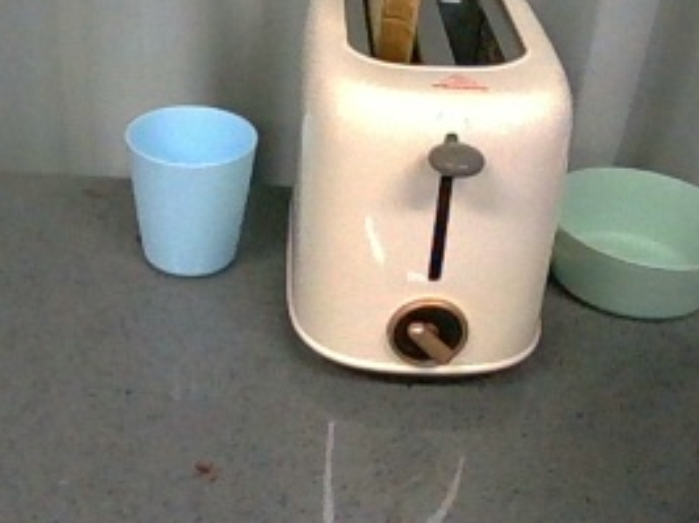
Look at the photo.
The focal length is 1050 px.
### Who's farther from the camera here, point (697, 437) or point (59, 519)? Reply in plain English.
Of point (697, 437) and point (59, 519), the one with the larger depth is point (697, 437).

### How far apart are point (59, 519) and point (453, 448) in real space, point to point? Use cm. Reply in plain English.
A straight line from point (59, 519) to point (453, 448) would be 19.6 cm long.

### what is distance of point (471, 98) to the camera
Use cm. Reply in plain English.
In this image, the depth of point (471, 98) is roughly 49.0 cm.

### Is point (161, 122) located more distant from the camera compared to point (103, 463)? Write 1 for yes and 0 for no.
1

